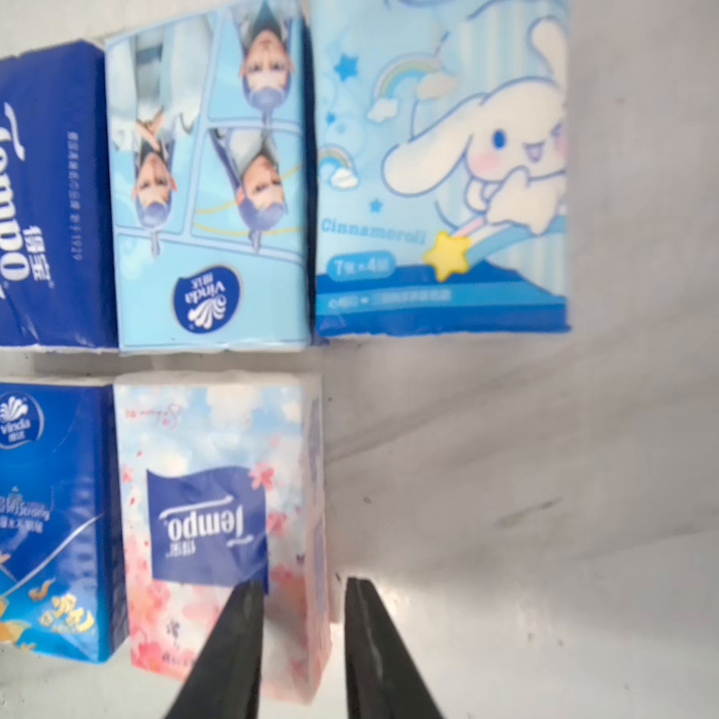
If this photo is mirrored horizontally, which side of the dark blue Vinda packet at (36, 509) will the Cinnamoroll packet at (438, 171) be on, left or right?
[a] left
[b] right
a
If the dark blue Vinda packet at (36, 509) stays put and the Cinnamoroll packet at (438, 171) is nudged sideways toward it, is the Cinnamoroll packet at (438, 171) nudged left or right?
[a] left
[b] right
a
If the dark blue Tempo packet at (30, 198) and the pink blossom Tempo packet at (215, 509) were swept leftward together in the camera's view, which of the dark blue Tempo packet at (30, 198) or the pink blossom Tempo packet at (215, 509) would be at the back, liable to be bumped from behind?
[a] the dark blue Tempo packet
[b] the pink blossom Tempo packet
b
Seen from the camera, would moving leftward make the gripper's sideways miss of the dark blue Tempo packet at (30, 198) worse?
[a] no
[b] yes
a
